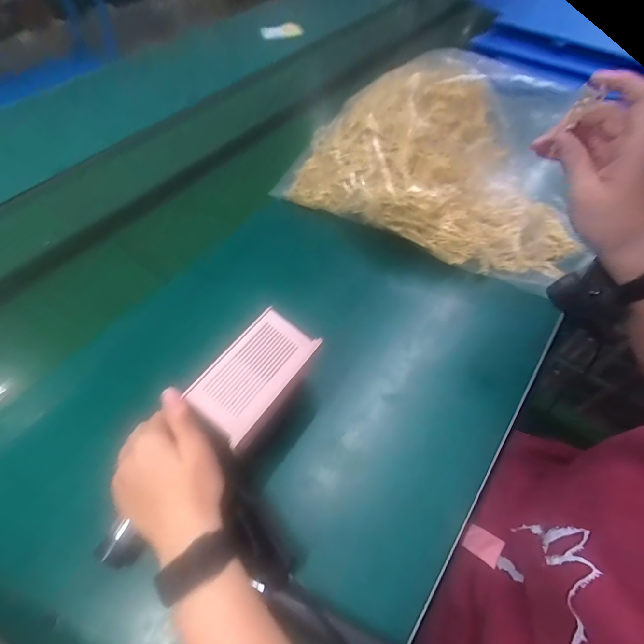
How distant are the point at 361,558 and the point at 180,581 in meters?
0.157

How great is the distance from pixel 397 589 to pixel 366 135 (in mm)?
502

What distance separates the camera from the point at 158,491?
0.261 meters

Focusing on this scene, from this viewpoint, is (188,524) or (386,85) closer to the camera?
(188,524)

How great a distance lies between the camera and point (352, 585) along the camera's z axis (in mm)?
295

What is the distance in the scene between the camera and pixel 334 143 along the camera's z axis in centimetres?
51.1

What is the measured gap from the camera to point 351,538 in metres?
0.320

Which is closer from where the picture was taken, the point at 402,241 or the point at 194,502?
the point at 194,502

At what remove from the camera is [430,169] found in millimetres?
481

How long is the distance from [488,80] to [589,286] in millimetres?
298

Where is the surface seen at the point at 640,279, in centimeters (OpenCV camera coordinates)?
(26.9, -3.6, 29.3)

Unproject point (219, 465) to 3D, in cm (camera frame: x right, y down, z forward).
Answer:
(-8.2, 11.5, 27.9)

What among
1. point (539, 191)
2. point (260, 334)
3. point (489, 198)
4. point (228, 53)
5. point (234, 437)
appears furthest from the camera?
point (228, 53)

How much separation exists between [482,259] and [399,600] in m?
0.385

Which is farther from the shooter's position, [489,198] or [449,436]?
[489,198]

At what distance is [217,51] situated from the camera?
1.506 metres

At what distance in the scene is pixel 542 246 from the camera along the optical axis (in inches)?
18.33

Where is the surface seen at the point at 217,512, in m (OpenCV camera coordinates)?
(-0.079, 0.144, 0.262)

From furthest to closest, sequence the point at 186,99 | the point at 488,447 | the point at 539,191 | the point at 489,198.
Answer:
the point at 186,99 → the point at 539,191 → the point at 489,198 → the point at 488,447

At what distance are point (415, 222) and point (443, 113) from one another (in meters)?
0.192

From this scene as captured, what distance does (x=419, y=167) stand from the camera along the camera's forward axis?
472mm

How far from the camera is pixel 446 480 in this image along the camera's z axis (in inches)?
13.89

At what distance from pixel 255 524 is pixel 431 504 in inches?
6.96
